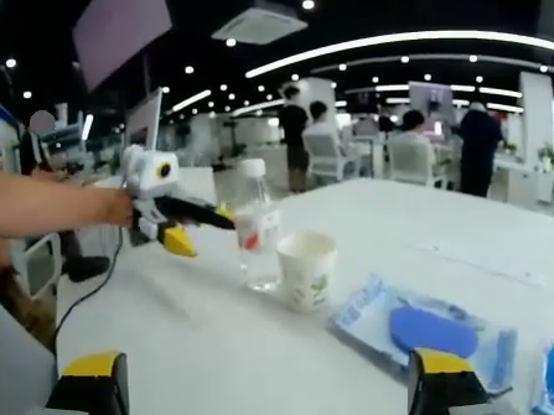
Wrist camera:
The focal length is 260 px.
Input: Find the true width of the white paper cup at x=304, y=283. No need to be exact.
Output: Approx. 6 cm
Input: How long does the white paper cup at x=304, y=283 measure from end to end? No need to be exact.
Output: Approx. 10 cm
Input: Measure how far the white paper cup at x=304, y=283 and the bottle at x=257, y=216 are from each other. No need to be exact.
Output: Approx. 10 cm
